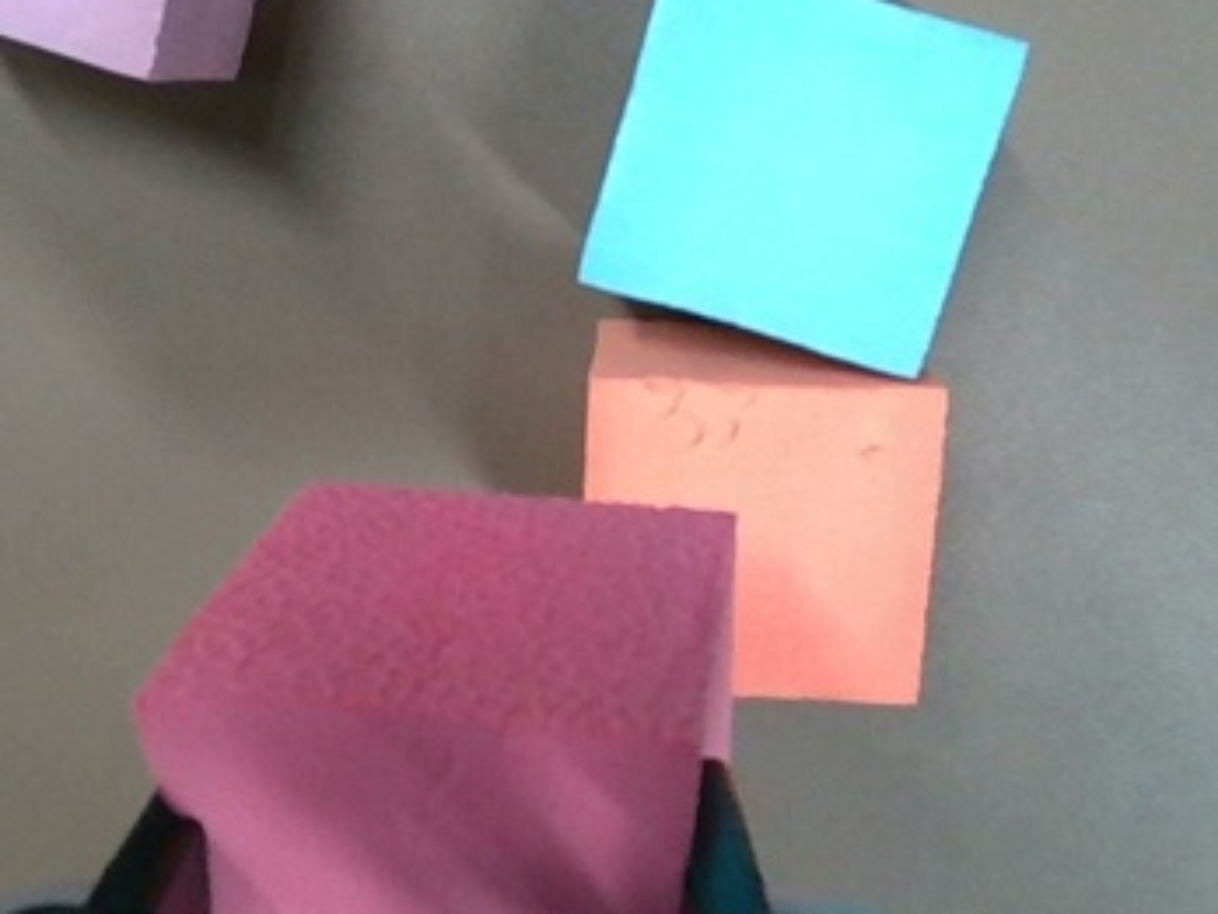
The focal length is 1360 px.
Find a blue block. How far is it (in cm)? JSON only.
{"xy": [810, 134], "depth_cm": 22.5}
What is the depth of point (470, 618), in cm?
14.9
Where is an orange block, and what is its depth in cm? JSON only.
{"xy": [708, 414], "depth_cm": 23.6}
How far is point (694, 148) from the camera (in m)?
0.227
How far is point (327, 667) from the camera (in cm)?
13.8
